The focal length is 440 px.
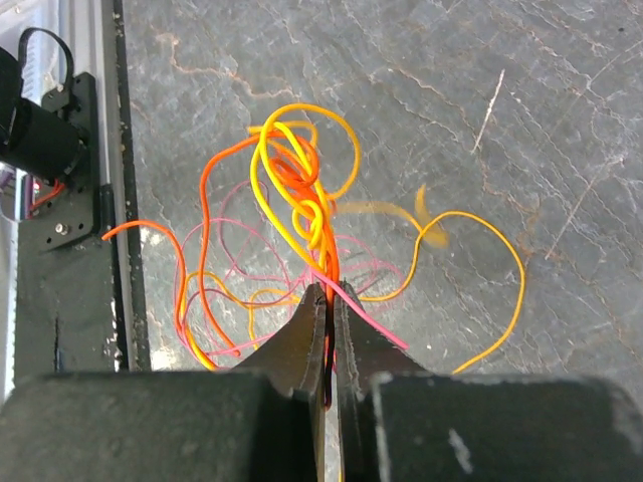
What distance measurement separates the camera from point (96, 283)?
15.70 inches

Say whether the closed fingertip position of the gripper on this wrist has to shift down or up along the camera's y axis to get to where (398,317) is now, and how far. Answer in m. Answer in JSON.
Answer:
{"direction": "down", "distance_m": 0.035}

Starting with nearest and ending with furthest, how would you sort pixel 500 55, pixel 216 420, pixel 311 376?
1. pixel 216 420
2. pixel 311 376
3. pixel 500 55

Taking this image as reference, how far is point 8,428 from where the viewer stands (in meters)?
0.033

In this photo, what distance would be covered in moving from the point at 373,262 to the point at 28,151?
32.6cm

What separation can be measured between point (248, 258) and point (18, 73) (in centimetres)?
25.2

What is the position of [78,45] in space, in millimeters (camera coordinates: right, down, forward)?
(-286, -231, 518)

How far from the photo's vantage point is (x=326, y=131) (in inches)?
14.06

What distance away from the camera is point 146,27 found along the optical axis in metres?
0.484

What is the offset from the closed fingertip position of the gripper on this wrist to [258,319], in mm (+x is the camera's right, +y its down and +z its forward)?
(-51, 42, 182)

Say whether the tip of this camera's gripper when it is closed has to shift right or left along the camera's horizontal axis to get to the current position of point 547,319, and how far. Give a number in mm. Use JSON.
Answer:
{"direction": "right", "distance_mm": 134}

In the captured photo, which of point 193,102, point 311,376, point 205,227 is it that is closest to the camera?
point 311,376

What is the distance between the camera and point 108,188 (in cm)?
42.9

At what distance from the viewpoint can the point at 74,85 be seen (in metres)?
0.483

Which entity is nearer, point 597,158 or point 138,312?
point 597,158

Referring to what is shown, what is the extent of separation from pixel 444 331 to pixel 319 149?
174mm

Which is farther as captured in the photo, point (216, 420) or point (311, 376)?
point (311, 376)

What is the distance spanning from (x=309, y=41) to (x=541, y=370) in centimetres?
32.4

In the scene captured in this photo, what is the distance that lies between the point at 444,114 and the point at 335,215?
0.366 ft

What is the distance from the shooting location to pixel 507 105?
30.6 cm

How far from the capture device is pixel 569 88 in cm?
29.4

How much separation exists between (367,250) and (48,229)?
320 mm

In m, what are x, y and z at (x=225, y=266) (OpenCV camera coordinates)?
(-0.078, 0.021, 0.356)

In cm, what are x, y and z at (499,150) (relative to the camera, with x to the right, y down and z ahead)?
(12.5, -6.4, 29.9)

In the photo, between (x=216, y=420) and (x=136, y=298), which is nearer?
(x=216, y=420)

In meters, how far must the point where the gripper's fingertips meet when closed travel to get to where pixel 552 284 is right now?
0.181

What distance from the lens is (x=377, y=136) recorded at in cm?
33.8
